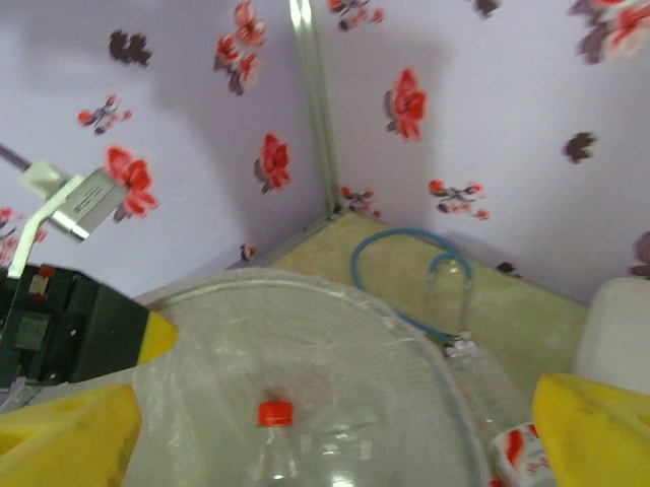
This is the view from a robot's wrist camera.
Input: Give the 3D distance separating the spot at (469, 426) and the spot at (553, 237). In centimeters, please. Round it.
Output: 48 centimeters.
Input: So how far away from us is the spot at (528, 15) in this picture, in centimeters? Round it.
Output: 46 centimeters.
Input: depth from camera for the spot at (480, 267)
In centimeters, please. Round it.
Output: 66 centimeters.
